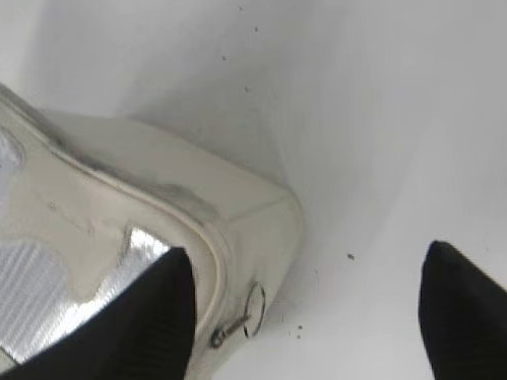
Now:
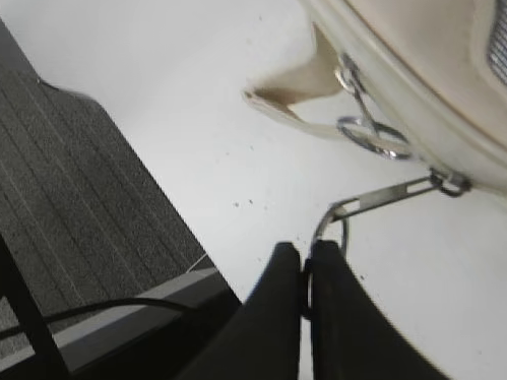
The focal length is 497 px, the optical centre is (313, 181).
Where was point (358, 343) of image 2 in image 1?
on the gripper
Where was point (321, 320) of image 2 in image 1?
on the gripper
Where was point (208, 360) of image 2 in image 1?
on the gripper
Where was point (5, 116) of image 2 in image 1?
out of view
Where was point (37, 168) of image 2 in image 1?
out of view
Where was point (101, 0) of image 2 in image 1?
out of view
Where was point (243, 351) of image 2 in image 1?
on the gripper
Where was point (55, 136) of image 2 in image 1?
out of view
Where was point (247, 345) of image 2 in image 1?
on the gripper
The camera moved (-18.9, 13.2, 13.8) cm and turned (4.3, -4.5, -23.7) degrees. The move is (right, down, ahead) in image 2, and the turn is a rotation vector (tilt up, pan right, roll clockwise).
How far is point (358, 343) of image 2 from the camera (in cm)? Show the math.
Match in image 1: it moves with the camera, so can't triangulate
Estimated depth ≈ 7.8 cm
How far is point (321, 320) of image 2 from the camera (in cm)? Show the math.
Match in image 1: it moves with the camera, so can't triangulate
Estimated depth ≈ 8.7 cm
